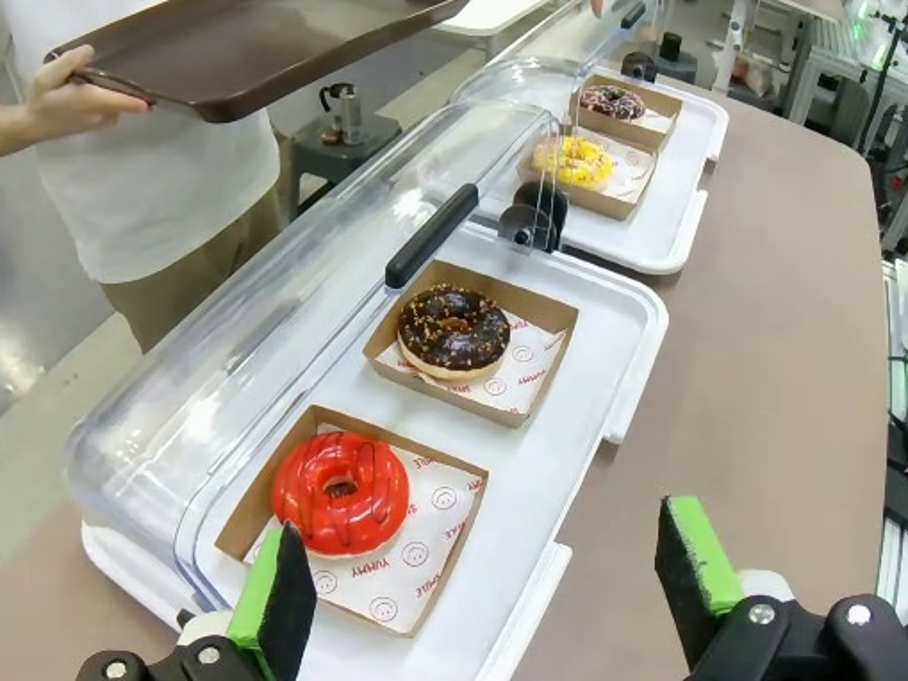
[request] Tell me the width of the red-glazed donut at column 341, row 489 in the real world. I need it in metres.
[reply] 0.089 meters.
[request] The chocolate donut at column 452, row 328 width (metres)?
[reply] 0.089 meters.
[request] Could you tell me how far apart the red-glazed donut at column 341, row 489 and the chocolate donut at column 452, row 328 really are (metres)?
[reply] 0.165 meters.
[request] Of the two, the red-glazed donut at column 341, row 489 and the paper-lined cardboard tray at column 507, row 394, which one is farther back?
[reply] The paper-lined cardboard tray.
